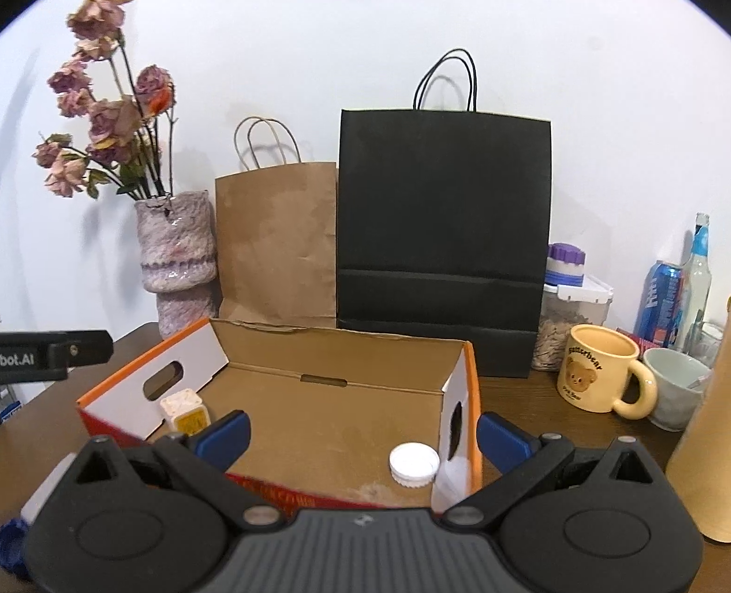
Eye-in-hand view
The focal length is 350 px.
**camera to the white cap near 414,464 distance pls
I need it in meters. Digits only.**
0.254

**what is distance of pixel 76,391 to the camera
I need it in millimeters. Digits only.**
350

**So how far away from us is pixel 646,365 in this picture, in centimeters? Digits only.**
29.2

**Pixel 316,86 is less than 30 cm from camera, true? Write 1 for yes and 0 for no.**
0

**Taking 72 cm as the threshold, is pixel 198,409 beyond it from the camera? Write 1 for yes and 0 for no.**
0

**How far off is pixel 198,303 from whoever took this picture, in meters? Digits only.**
0.509

